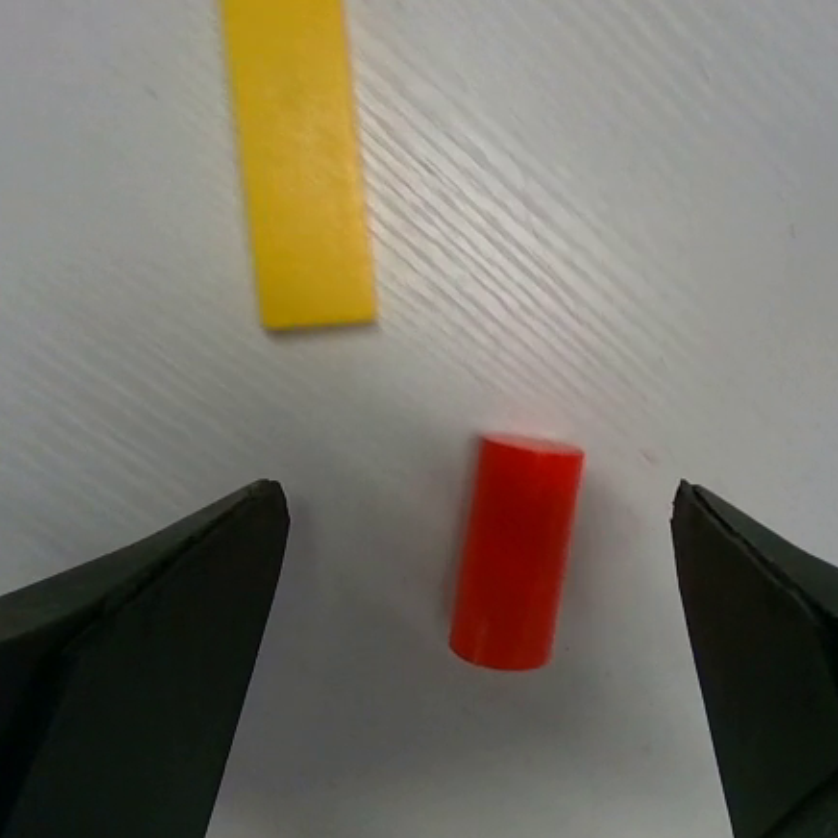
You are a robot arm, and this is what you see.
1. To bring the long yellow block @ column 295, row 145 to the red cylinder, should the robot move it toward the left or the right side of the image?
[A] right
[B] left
A
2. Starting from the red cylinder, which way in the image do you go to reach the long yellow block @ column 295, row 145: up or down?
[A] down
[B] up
B
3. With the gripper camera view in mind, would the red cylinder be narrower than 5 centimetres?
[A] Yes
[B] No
A
